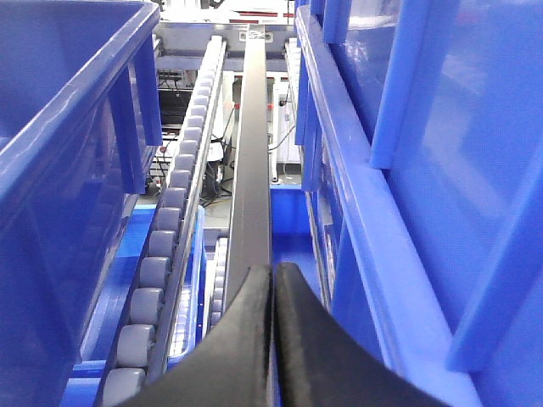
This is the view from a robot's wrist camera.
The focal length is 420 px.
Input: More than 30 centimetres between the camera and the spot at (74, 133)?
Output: no
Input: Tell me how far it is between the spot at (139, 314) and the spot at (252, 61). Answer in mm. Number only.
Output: 564
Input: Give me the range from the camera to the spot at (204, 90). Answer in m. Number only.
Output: 0.635
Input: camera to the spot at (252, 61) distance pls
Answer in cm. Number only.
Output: 78.0
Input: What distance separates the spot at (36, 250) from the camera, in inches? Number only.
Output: 8.6
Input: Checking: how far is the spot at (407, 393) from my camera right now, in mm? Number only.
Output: 61
